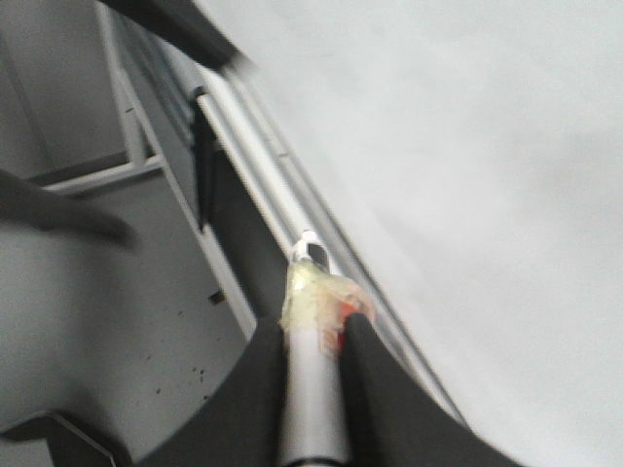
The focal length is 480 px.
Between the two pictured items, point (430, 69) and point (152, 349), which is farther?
point (152, 349)

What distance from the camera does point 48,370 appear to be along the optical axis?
3.387 feet

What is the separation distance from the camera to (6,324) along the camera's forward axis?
1.078m

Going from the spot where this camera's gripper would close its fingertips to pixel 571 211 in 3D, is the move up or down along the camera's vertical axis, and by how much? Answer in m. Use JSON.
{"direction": "up", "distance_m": 0.036}

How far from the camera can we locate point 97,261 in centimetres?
121.3

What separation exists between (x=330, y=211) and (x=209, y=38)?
17.7cm

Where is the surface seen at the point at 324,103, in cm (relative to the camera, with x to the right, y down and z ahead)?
(0.5, -6.9, 27.5)

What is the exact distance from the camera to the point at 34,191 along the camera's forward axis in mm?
138

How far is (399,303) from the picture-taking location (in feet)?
0.912

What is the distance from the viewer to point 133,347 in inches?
43.35

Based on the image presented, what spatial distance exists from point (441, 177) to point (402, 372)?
138 millimetres

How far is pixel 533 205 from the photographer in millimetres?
172

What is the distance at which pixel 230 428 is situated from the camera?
69mm

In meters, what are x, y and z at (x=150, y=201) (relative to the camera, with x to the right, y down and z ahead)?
(-0.457, -0.060, 1.324)

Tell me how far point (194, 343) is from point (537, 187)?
1.065 metres

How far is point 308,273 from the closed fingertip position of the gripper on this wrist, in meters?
0.032

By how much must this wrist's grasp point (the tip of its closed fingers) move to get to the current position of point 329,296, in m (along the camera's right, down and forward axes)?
(0.003, -0.011, 0.016)

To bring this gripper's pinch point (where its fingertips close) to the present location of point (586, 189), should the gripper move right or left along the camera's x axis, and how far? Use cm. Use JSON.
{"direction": "right", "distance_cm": 8.5}

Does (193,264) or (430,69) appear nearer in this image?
(430,69)

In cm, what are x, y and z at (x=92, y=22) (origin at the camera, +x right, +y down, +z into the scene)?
(-41.6, -37.5, 89.9)

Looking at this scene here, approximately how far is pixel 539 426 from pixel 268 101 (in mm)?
258

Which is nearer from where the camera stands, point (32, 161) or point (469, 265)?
point (469, 265)

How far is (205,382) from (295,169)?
863 millimetres

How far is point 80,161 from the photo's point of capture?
1198 millimetres

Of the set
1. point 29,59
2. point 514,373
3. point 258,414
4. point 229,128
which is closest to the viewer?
point 258,414

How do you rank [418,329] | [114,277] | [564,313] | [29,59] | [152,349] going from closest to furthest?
1. [564,313]
2. [418,329]
3. [29,59]
4. [152,349]
5. [114,277]

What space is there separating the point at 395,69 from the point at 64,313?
3.713 ft
